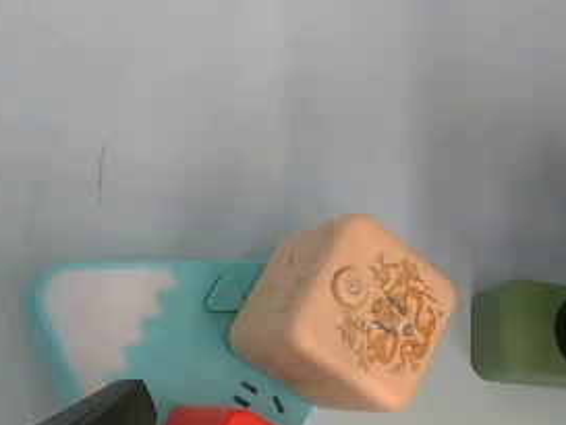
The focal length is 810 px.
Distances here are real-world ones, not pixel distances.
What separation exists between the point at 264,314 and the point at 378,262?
0.146 feet

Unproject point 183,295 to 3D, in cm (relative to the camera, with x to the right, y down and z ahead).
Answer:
(-3.7, 3.2, 31.4)

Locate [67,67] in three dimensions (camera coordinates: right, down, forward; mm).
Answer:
(-91, -61, 373)

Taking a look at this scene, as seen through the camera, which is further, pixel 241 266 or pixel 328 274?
pixel 241 266

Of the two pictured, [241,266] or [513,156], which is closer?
[241,266]

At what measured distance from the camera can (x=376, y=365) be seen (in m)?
0.28

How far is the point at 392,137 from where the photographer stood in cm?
40.6

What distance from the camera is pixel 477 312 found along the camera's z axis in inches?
15.19

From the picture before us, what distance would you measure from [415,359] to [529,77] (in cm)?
22.0

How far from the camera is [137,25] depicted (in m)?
0.39

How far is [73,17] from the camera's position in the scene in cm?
38.0

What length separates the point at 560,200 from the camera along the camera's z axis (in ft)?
1.39

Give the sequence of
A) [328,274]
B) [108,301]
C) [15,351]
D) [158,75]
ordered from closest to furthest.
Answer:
1. [328,274]
2. [108,301]
3. [15,351]
4. [158,75]

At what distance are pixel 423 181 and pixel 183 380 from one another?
16.5 centimetres

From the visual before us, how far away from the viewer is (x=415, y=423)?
1.194 feet

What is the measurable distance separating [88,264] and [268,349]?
0.07 m

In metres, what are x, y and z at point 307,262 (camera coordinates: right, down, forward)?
(0.009, 0.018, 0.284)

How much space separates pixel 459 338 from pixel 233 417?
0.17m

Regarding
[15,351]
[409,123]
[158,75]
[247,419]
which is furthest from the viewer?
[409,123]

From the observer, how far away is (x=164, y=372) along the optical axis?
0.30m

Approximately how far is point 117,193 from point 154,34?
0.08 m

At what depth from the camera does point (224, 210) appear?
372 millimetres
